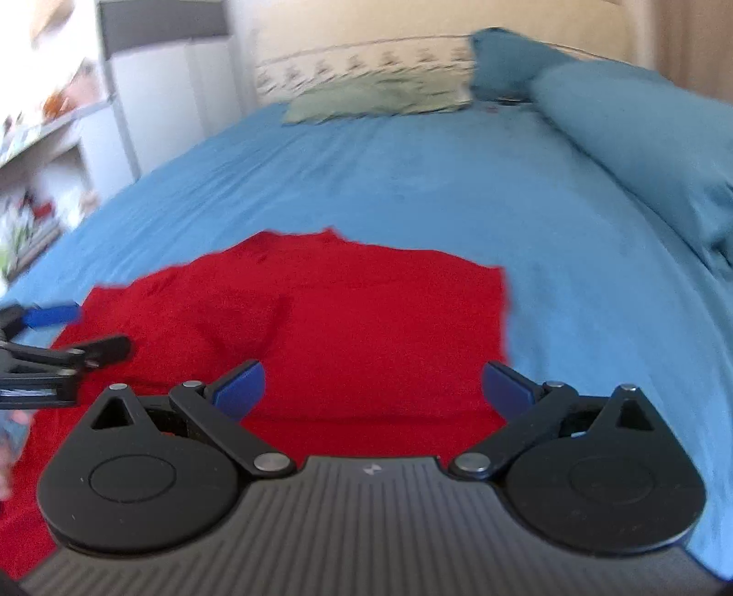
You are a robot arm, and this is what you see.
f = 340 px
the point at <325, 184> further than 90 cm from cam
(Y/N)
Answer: N.
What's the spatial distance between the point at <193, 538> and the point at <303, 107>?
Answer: Close to 122.6 cm.
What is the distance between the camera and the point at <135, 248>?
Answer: Around 42.7 cm.
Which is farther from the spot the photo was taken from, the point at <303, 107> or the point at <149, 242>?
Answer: The point at <303, 107> is farther.
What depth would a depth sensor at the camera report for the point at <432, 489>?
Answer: Estimated at 5.1 cm.
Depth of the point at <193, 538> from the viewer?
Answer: It's 3.7 cm away.
